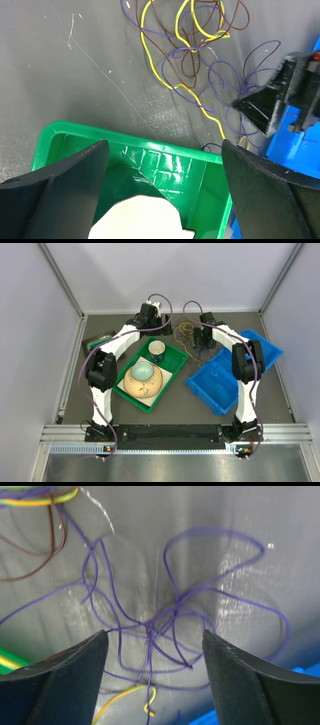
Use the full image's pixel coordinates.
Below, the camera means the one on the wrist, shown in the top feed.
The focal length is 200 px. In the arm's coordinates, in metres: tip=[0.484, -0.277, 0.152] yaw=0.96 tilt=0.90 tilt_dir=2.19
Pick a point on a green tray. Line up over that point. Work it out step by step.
Green tray: pixel (124, 137)
Going straight down, the gripper lands at: (140, 135)
Gap right in the image ≈ -0.017 m
Gap up in the image ≈ -0.001 m
Image right, in the arm's axes = (cos(yaw), sin(yaw)) = (cos(0.96), sin(0.96)) = (0.574, 0.819)
Image up, in the arm's axes = (-sin(yaw), cos(yaw)) = (-0.819, 0.574)
Move = gap right · image right + gap up · image up = -0.017 · (0.574, 0.819) + (-0.001) · (-0.819, 0.574) = (-0.009, -0.014) m
Goal = tip + move = (0.484, -0.277) + (-0.009, -0.014) = (0.475, -0.291) m
Distance to move = √((-0.009)² + (-0.014)²) = 0.017 m
Already lined up (within 0.02 m)? 0.017 < 0.02, so yes
